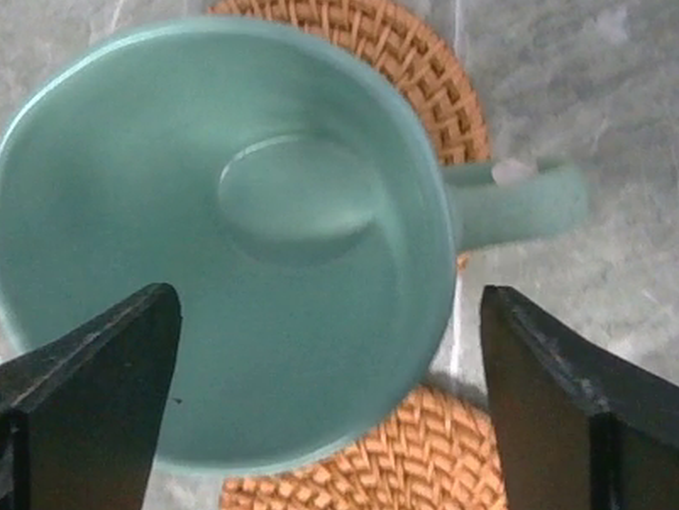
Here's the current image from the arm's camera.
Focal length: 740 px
the teal cup located at (202, 227) observed depth (meters) ... 0.188
depth at the spot at pixel (173, 116) (meters) ... 0.163
further back: the spot at pixel (463, 271) or the spot at pixel (400, 382) ... spot at pixel (463, 271)
farther item, the spot at pixel (635, 241) vs the spot at pixel (49, 97) ... spot at pixel (635, 241)
